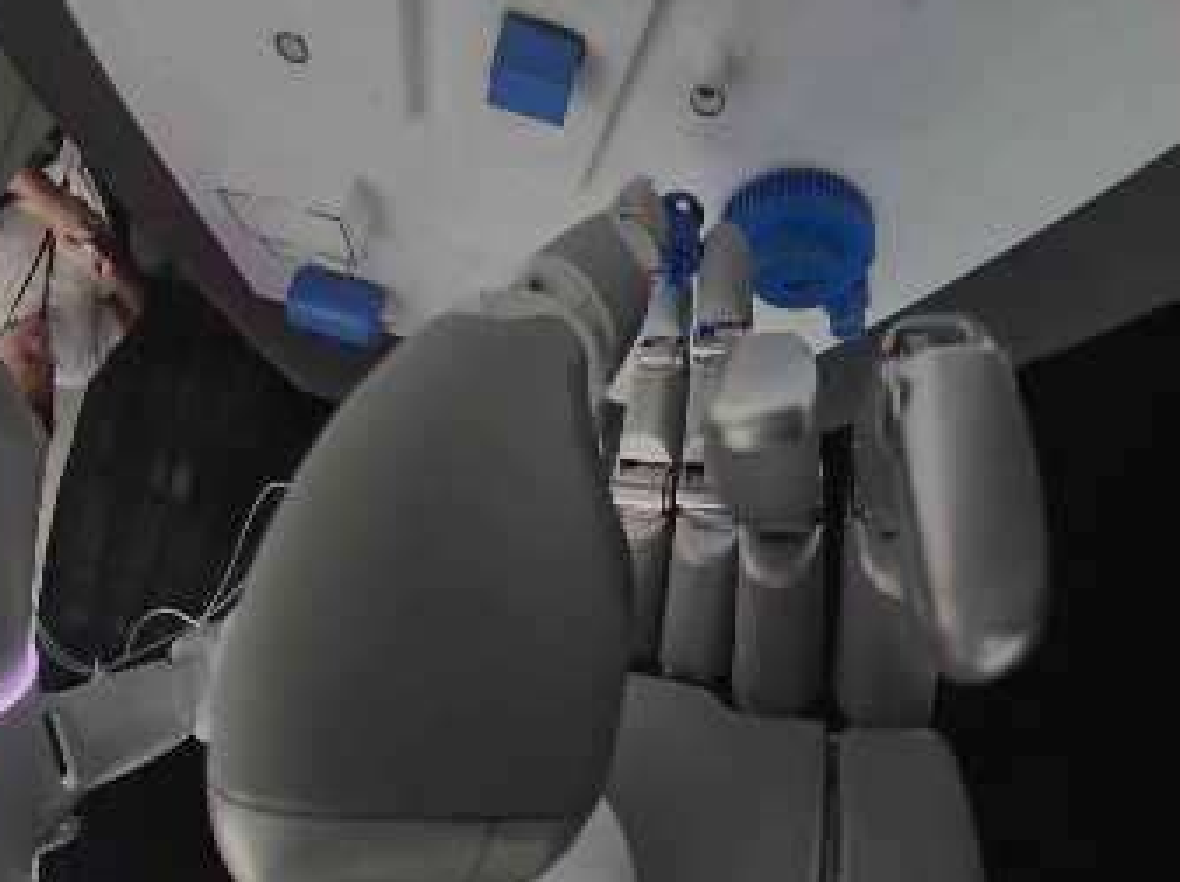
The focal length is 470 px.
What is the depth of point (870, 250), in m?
0.140
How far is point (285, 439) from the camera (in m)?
1.459
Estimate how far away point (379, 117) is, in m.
0.148
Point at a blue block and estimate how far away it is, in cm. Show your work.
Position in the image: (530, 75)
Opposite edges: (522, 112), (546, 24)
Size in pixels = sqrt((546 - 522)**2 + (112 - 24)**2) = 91 px
Actual size ~ 2.0 cm
Distance from the camera = focal length * actual size / size in pixels = 470 * 2.0 / 91 = 10.3 cm
